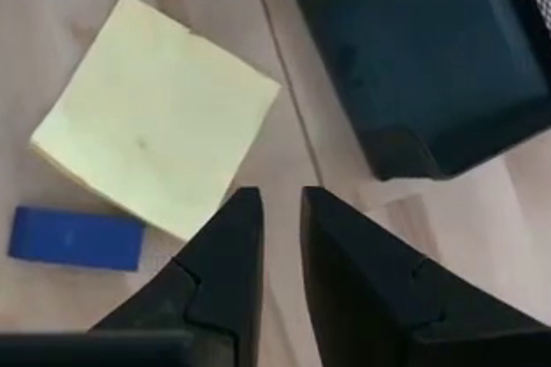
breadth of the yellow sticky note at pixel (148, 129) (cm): 8
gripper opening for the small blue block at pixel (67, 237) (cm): 2
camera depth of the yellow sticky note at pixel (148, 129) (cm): 23
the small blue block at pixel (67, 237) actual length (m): 0.05
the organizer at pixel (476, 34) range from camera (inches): 10
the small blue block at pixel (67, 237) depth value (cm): 22
